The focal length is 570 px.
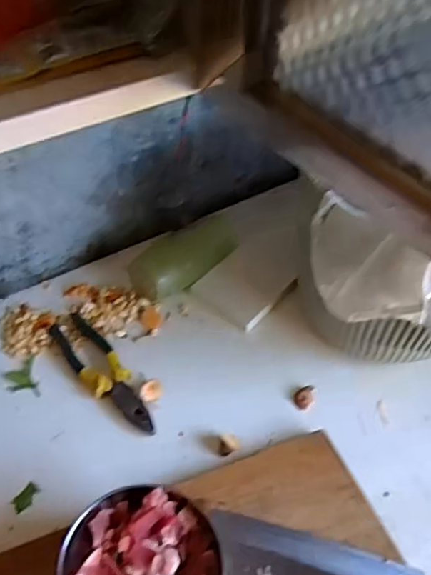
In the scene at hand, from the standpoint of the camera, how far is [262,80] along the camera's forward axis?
1.006 ft

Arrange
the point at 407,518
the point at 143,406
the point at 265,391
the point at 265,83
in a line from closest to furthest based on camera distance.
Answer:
the point at 265,83 < the point at 407,518 < the point at 143,406 < the point at 265,391

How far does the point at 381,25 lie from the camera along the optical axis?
0.484 m

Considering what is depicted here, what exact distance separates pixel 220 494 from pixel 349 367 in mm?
229

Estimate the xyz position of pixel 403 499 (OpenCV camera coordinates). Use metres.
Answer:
(0.198, 0.224, 0.605)

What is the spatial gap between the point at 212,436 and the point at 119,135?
381 mm

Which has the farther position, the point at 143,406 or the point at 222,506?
the point at 143,406

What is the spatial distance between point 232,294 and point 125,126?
26.2 centimetres

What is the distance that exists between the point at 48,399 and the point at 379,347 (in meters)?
0.393

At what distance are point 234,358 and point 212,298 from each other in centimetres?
9.5

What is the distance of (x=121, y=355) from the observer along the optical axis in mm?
722

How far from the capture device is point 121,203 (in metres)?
0.783

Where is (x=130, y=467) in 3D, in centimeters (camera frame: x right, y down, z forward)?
(-9.5, 20.1, 62.9)

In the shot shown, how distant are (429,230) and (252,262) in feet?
1.764

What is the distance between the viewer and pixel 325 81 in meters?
0.629

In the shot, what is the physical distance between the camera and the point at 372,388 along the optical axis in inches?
27.14

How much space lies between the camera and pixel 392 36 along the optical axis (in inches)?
19.54

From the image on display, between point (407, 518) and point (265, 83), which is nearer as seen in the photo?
point (265, 83)

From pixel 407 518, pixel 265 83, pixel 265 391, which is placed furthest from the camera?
pixel 265 391

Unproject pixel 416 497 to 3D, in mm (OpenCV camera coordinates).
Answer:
(211, 221, 604)

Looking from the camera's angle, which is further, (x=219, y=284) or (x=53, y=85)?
(x=219, y=284)

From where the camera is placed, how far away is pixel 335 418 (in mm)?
686

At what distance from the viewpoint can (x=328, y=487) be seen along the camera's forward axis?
59.0 centimetres
